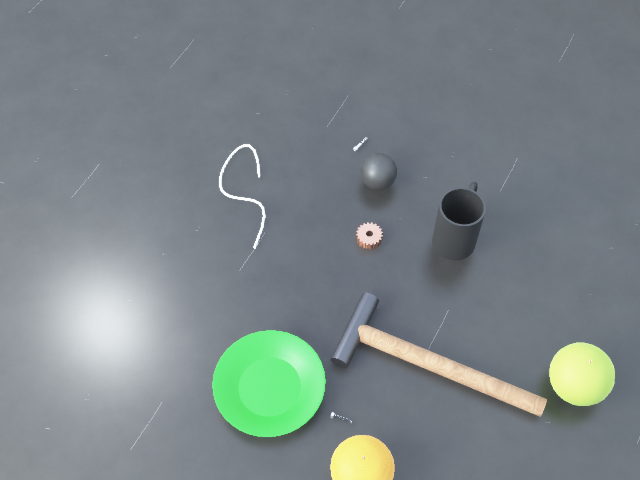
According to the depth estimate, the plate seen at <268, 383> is 1.165 m from the camera.
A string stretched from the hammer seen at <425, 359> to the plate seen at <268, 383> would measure 0.217 m.
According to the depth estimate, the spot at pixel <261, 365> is 1.179 m from the camera.
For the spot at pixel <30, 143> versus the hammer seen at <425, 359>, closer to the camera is the hammer seen at <425, 359>.
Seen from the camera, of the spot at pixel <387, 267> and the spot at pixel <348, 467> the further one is the spot at pixel <387, 267>.
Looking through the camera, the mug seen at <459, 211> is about 1.264 m away.
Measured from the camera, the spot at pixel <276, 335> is 1.185 m away.
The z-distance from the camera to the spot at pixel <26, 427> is 1.140 m.
